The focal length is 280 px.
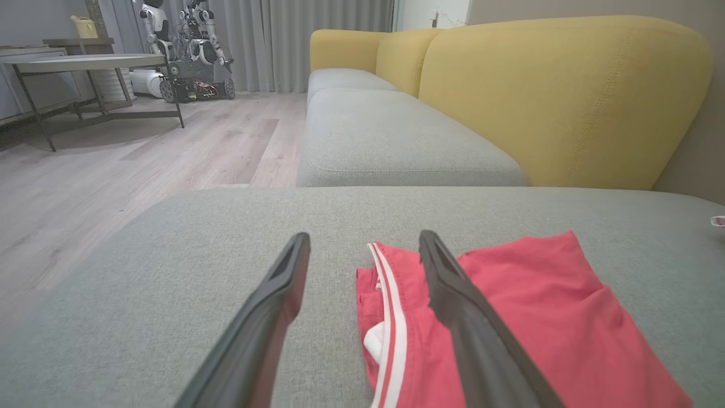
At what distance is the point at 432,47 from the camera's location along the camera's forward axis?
52.71 inches

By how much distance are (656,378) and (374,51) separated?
2.849 metres

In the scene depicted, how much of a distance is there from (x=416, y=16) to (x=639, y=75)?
2388 mm

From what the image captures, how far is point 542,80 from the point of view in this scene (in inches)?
26.79

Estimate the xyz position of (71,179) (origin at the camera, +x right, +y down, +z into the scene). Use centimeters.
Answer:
(-131.9, -16.3, 119.2)

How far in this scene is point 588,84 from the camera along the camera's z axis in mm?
566

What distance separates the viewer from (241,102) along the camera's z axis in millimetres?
2776

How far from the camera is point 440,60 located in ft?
4.116

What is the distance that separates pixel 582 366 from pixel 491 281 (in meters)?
0.081

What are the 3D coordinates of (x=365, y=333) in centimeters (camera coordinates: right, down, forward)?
(0.2, 8.7, 20.4)

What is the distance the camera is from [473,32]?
103.7 cm

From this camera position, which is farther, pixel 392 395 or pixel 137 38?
pixel 137 38

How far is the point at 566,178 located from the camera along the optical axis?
646 mm

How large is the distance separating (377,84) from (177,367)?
185.9cm

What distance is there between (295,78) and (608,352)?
3.797 m

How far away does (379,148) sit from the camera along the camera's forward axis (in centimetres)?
66.5

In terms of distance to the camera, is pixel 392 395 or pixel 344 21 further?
pixel 344 21

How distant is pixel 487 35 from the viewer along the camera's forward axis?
93.7cm

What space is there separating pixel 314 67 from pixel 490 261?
9.463ft

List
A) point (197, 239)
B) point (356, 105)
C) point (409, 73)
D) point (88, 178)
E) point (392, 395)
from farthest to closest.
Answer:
point (409, 73)
point (88, 178)
point (356, 105)
point (197, 239)
point (392, 395)

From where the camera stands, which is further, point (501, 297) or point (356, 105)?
point (356, 105)

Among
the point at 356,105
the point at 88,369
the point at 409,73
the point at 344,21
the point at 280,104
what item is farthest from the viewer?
the point at 344,21

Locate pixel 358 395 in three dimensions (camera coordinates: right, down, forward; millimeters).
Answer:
(-2, 119, 181)
